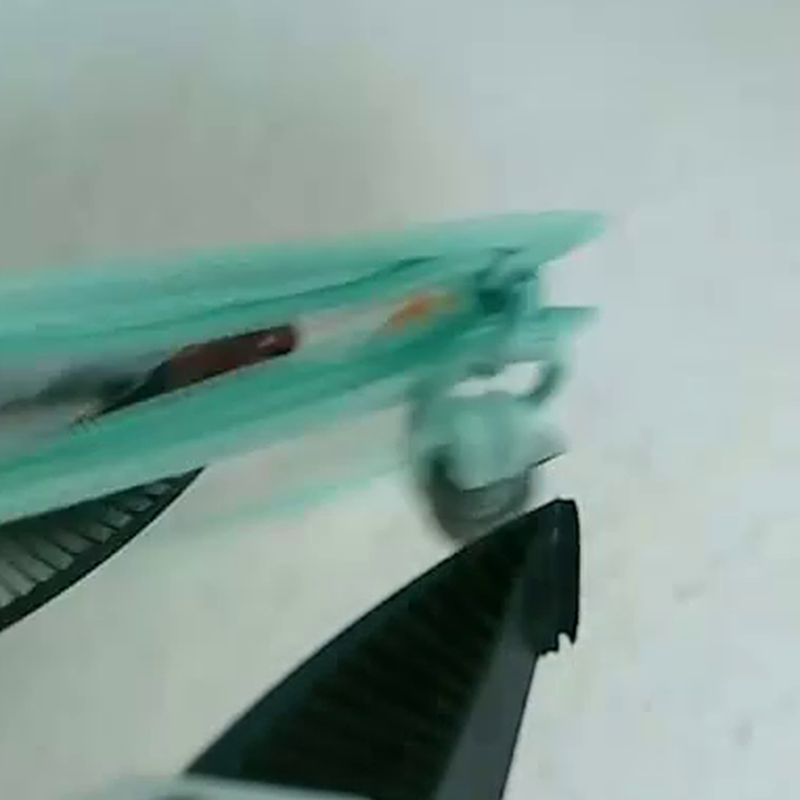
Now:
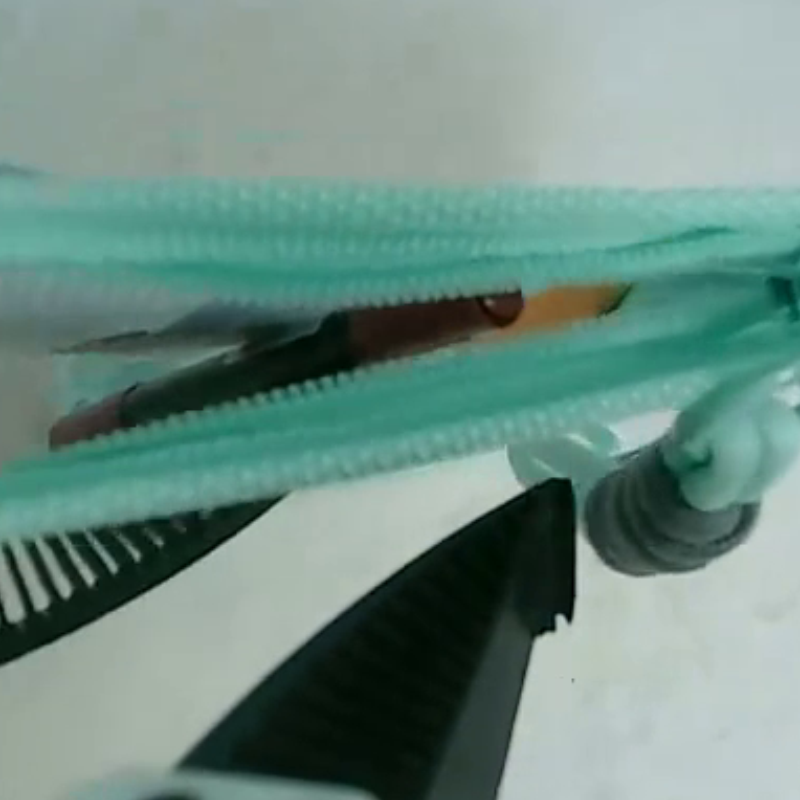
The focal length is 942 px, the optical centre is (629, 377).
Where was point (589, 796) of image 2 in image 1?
[535, 780]
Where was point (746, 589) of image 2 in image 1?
[658, 574]
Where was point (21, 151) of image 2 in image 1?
out of view
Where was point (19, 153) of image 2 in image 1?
out of view
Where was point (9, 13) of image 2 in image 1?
out of view
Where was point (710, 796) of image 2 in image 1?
[647, 764]
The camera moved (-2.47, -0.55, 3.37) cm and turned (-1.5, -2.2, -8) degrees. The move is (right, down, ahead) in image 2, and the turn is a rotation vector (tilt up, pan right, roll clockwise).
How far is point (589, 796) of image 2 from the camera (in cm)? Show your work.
Same point in image 1: (535, 780)
Lens distortion: small
Without the rotation = (535, 780) rotated by (1.5, 2.2, 8) degrees = (520, 735)
Shift in x = 520 - 589 = -69 px
Pixels from centre = 520 - 629 = -109 px
Depth = (focal length × move right - pixels from centre × move ahead) / shift = (942 × (-2.47) - (-109) × 3.37) / (-69) = (-2326.74 - (-367.33)) / (-69) = -1959.41 / (-69) = 28.4 cm
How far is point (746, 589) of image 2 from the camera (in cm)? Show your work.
Same point in image 1: (658, 574)
Lens distortion: small
Without the rotation = (658, 574) rotated by (1.5, 2.2, 8) degrees = (668, 553)
Shift in x = 668 - 746 = -78 px
Pixels from centre = 668 - 629 = 39 px
Depth = (focal length × move right - pixels from centre × move ahead) / shift = (942 × (-2.47) - 39 × 3.37) / (-78) = (-2326.74 - 131.43) / (-78) = -2458.17 / (-78) = 31.5 cm
